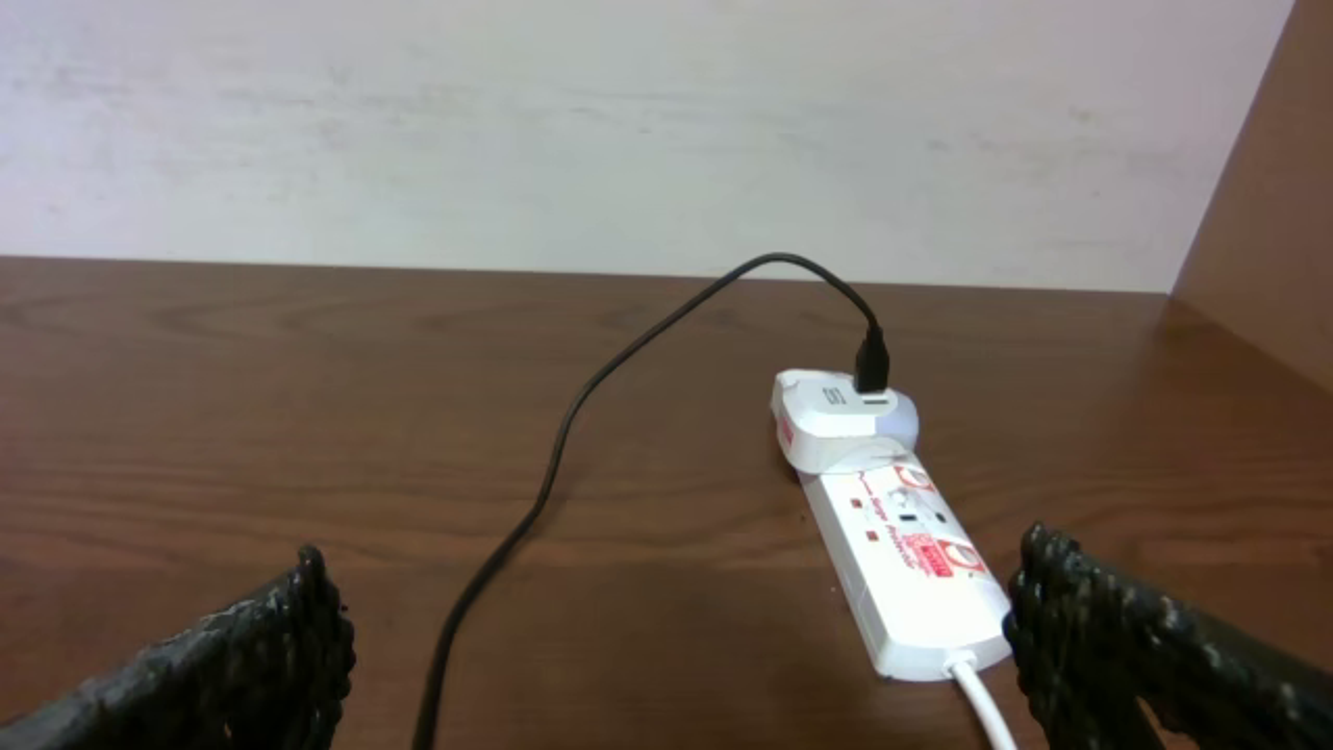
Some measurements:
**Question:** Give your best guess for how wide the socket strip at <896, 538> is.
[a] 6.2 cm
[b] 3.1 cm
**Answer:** a

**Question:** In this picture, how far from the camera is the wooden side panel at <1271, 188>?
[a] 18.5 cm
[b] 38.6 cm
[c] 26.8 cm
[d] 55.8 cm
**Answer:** d

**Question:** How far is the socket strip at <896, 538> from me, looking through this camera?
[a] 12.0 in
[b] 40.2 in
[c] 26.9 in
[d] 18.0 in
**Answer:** a

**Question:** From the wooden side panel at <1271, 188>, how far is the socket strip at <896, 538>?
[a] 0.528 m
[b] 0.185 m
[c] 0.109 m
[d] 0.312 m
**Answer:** a

